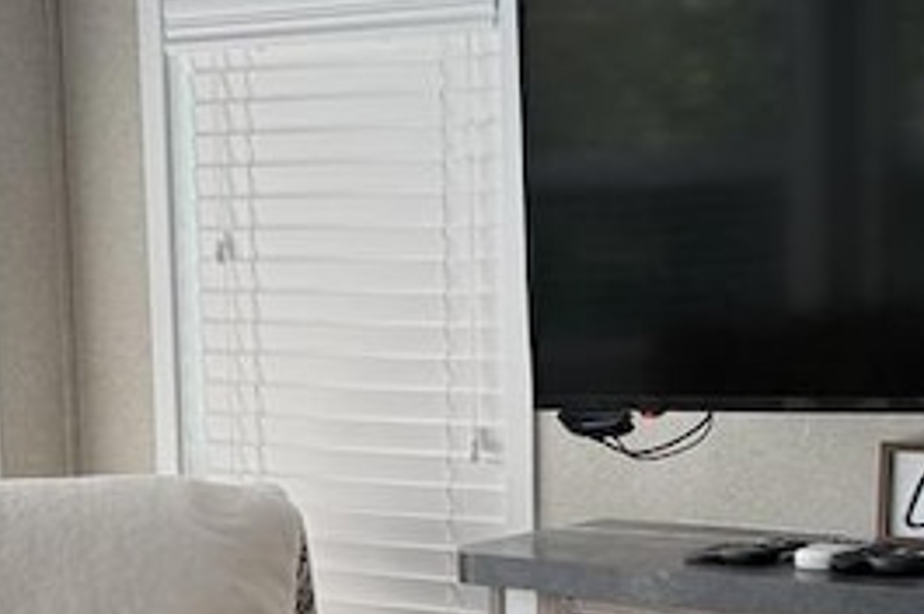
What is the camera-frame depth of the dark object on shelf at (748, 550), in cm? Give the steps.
Edges: (688, 556), (808, 542)
True span across the line of sight: about 14.4 cm
Apparent span = sqrt((808 - 688)^2 + (556 - 542)^2) = 121 px
Focal length: about 2140 px
Distance = focal length * true span / apparent span = 2140 * 14.4 / 121 = 254.7 cm
